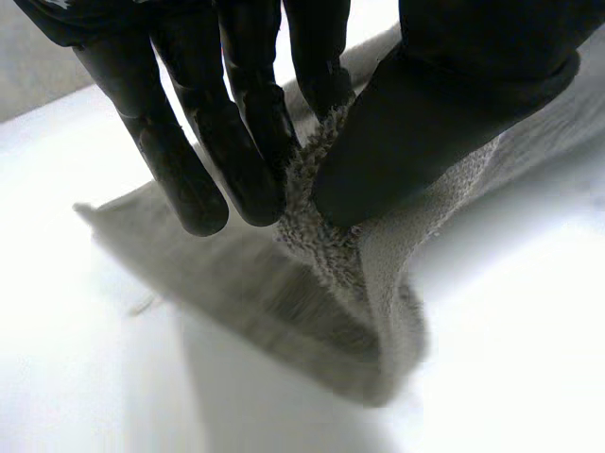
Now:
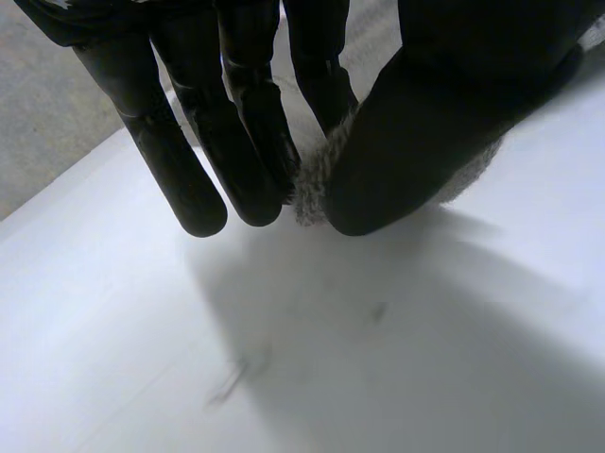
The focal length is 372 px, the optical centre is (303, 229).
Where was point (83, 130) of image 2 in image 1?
[80, 69]
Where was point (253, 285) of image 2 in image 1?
[169, 259]
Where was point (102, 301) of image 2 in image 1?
[74, 238]
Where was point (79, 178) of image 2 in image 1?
[69, 117]
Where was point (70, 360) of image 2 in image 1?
[47, 272]
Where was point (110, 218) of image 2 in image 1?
[89, 172]
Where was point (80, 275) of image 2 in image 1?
[60, 212]
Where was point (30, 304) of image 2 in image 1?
[17, 222]
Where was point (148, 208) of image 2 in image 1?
[120, 176]
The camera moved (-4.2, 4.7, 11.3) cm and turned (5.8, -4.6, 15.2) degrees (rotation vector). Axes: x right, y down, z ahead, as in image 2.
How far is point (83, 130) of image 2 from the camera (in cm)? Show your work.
Same point in image 1: (80, 69)
Lens distortion: small
Corrected for the turn = (80, 69) rotated by (-5.8, 4.6, -15.2) degrees = (98, 172)
Shift in y = 172 - 130 = 42 px
Pixels from centre = 172 - 229 = -57 px
Depth = (focal length · move down - pixels from centre · move ahead) / shift = (372 · 4.7 - (-57) · 11.3) / 42 = (1748.4 - (-644.1)) / 42 = 2392.5 / 42 = 57.0 cm
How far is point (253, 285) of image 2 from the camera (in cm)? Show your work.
Same point in image 1: (169, 259)
Lens distortion: small
Corrected for the turn = (169, 259) rotated by (-5.8, 4.6, -15.2) degrees = (217, 326)
Shift in y = 326 - 285 = 41 px
Pixels from centre = 326 - 229 = 97 px
Depth = (focal length · move down - pixels from centre · move ahead) / shift = (372 · 4.7 - 97 · 11.3) / 41 = (1748.4 - 1096.1) / 41 = 652.3 / 41 = 15.9 cm
